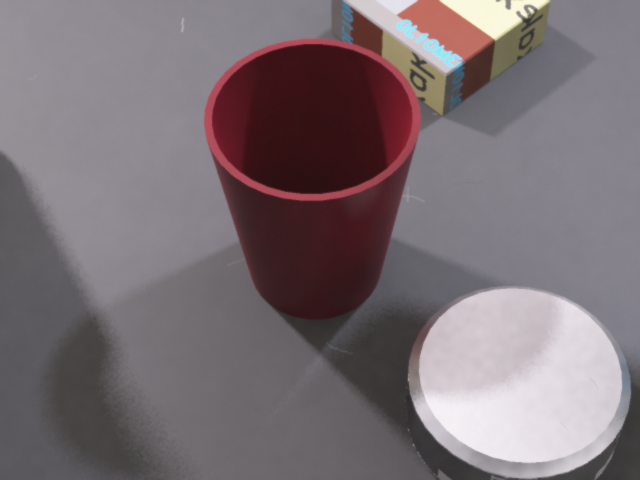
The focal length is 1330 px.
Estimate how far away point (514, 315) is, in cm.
52.2
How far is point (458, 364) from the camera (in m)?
0.509
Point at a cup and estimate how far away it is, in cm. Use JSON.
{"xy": [313, 146], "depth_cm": 56.5}
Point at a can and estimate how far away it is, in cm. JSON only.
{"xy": [516, 388], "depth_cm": 50.3}
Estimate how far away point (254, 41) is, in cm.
66.3
